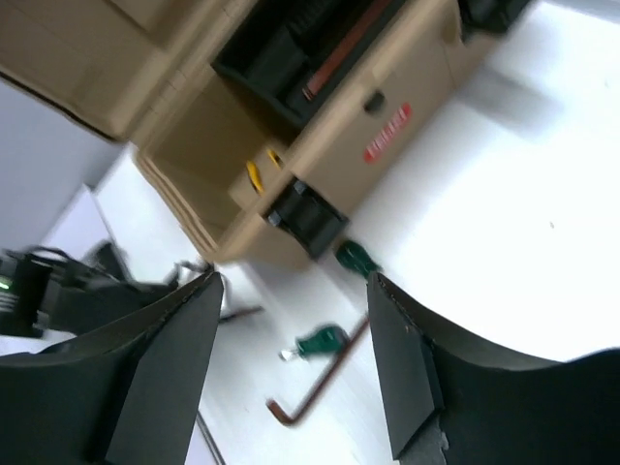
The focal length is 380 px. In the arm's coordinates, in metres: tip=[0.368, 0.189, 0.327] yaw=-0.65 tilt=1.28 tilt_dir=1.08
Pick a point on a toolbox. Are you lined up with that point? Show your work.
Toolbox: at (287, 170)
Where the gripper would land if lowered straight down: (443, 341)
Offset right in the picture ≈ -0.088 m
Offset up in the picture ≈ 0.140 m
Picture right, in the arm's axes = (cos(yaw), sin(yaw)) = (cos(-0.65), sin(-0.65)) = (0.796, -0.605)
Picture up, in the arm's axes = (-sin(yaw), cos(yaw)) = (0.605, 0.796)
Move = offset right * picture right + offset up * picture up = -0.088 * (0.796, -0.605) + 0.140 * (0.605, 0.796) = (0.015, 0.165) m
Goal = tip + move = (0.368, 0.189) + (0.015, 0.165) = (0.383, 0.354) m
Length of the move = sqrt(0.015^2 + 0.165^2) = 0.166 m
Lined up (within 0.02 m)? 0.166 >= 0.02, so no
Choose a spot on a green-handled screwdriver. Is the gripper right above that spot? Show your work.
Green-handled screwdriver: at (327, 339)
Where the gripper would land if lowered straight down: (443, 341)
Offset right in the picture ≈ -0.125 m
Offset up in the picture ≈ 0.006 m
Picture right, in the arm's axes = (cos(yaw), sin(yaw)) = (cos(-0.65), sin(-0.65)) = (0.796, -0.605)
Picture up, in the arm's axes = (-sin(yaw), cos(yaw)) = (0.605, 0.796)
Move = offset right * picture right + offset up * picture up = -0.125 * (0.796, -0.605) + 0.006 * (0.605, 0.796) = (-0.096, 0.080) m
Goal = tip + move = (0.368, 0.189) + (-0.096, 0.080) = (0.272, 0.269) m
Length of the move = sqrt((-0.096)^2 + 0.080^2) = 0.125 m
Lined up (within 0.02 m)? 0.125 >= 0.02, so no
